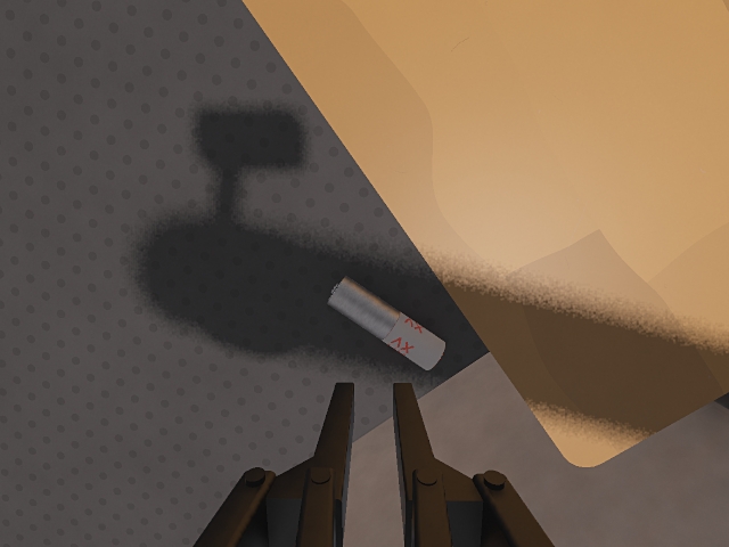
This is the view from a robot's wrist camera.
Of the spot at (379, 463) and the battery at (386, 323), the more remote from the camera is the spot at (379, 463).
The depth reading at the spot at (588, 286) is 20.0 centimetres.
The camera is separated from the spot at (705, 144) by 18.6 centimetres.
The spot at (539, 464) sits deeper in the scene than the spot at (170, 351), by 28.2 centimetres.
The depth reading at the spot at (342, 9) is 18.5 centimetres.
